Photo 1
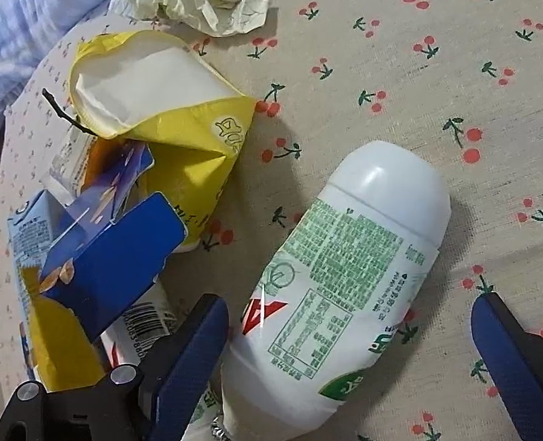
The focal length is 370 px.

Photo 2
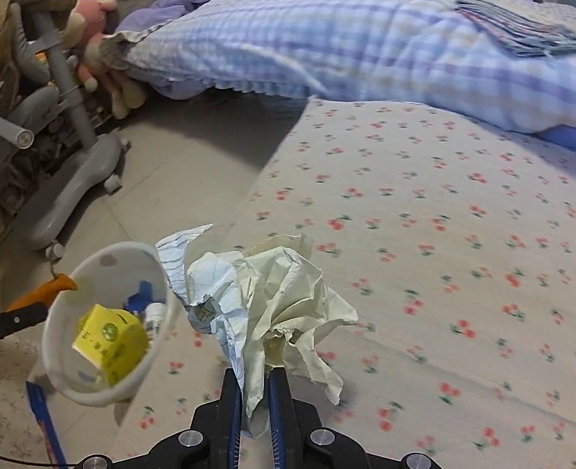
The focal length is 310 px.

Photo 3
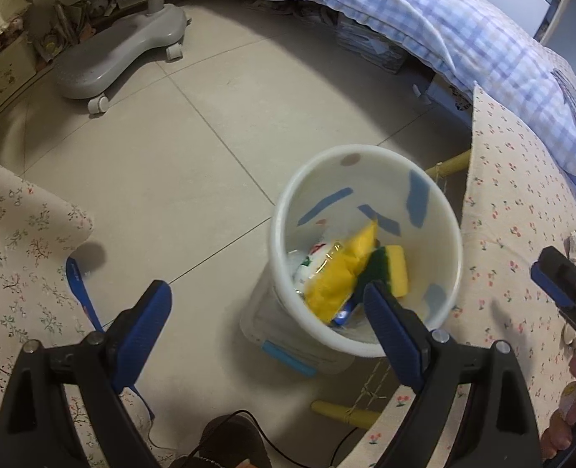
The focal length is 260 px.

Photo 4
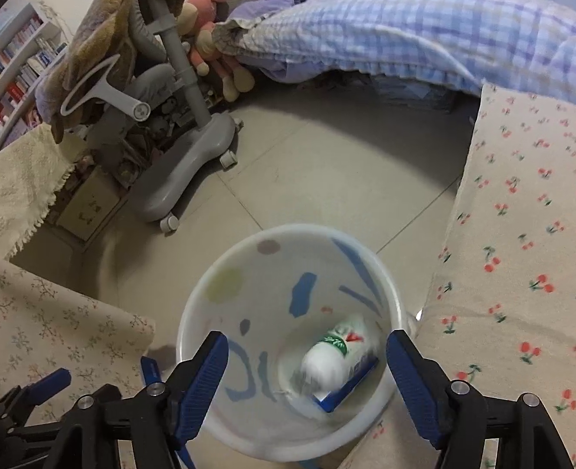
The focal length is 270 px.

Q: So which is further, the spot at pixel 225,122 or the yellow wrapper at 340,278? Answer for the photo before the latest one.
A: the spot at pixel 225,122
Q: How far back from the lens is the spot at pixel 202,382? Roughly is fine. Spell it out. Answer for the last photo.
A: eight centimetres
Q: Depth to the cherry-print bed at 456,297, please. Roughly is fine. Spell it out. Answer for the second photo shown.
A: twenty centimetres
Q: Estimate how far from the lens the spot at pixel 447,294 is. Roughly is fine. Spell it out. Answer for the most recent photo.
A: fourteen centimetres
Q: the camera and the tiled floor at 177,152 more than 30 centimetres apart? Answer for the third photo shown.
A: yes
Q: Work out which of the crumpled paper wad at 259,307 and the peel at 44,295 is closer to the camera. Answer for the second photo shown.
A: the crumpled paper wad
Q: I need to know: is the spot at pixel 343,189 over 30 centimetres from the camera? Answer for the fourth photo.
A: yes
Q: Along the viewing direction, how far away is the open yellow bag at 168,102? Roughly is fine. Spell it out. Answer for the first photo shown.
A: thirteen centimetres
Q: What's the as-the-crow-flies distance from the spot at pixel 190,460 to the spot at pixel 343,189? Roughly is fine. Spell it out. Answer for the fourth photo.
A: seventy-five centimetres
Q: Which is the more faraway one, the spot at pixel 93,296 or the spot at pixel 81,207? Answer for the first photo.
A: the spot at pixel 81,207
